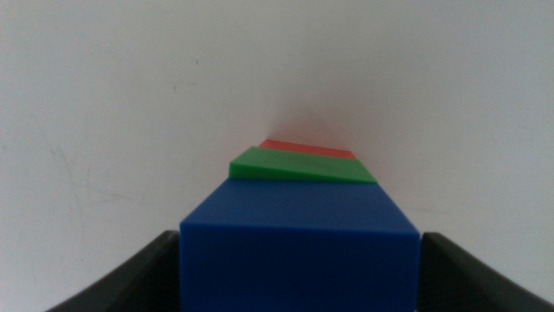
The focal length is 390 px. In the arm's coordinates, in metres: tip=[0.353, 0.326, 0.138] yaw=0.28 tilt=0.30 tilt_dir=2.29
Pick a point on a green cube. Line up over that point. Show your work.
Green cube: pixel (302, 166)
Going straight down, the gripper lands at: (299, 259)
Gap right in the image ≈ -0.003 m
Gap up in the image ≈ 0.023 m
Image right, in the arm's axes = (cos(yaw), sin(yaw)) = (cos(0.28), sin(0.28)) = (0.961, 0.276)
Image up, in the arm's axes = (-sin(yaw), cos(yaw)) = (-0.276, 0.961)
Move = gap right * image right + gap up * image up = -0.003 * (0.961, 0.276) + 0.023 * (-0.276, 0.961) = (-0.009, 0.021) m
Target = tip + move = (0.353, 0.326) + (-0.009, 0.021) = (0.344, 0.347) m
Length of the move = sqrt((-0.009)^2 + 0.021^2) = 0.023 m
Already lined up (within 0.02 m)? 0.023 >= 0.02, so no
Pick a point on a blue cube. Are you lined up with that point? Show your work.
Blue cube: pixel (298, 251)
Going straight down, the gripper lands at: (299, 259)
Gap right in the image ≈ 0.002 m
Gap up in the image ≈ 0.010 m
Image right, in the arm's axes = (cos(yaw), sin(yaw)) = (cos(0.28), sin(0.28)) = (0.961, 0.276)
Image up, in the arm's axes = (-sin(yaw), cos(yaw)) = (-0.276, 0.961)
Move = gap right * image right + gap up * image up = 0.002 * (0.961, 0.276) + 0.010 * (-0.276, 0.961) = (-0.001, 0.010) m
Target = tip + move = (0.353, 0.326) + (-0.001, 0.010) = (0.352, 0.336) m
Length of the move = sqrt((-0.001)^2 + 0.010^2) = 0.010 m
Lined up (within 0.02 m)? 0.010 < 0.02, so yes
